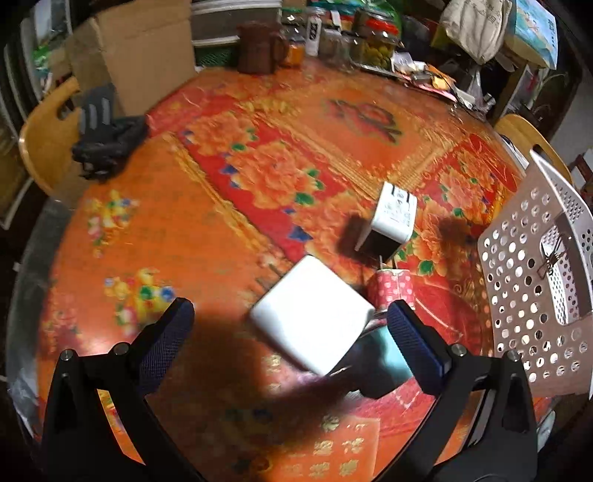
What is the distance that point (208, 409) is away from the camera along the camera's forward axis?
116mm

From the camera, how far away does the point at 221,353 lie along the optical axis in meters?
0.14

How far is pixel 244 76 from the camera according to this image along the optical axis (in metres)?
0.37

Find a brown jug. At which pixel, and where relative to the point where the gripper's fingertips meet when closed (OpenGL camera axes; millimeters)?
(259, 48), offset (-60, 397, -202)

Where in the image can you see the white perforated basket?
[526,281]

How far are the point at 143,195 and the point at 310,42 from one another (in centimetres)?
54.2

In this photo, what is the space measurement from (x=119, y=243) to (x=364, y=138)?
1.036ft

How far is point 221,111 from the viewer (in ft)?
0.96

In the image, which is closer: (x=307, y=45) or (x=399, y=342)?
(x=399, y=342)

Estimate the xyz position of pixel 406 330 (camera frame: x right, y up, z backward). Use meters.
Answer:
(0.051, -0.043, -0.085)

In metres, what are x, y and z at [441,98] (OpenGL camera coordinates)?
(0.420, 0.378, -0.446)

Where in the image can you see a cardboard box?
(144, 55)

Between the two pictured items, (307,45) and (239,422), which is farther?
(307,45)

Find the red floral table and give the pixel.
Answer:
(229, 178)

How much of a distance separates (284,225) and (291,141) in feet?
0.40

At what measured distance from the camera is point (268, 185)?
0.721 ft

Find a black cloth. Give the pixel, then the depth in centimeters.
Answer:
(107, 144), 18.3 centimeters

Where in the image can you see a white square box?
(315,315)

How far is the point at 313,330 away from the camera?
11.9 centimetres

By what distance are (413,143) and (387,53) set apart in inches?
13.93

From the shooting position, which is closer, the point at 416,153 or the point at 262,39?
the point at 416,153

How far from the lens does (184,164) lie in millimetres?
230

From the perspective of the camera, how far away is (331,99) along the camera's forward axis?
33.4cm
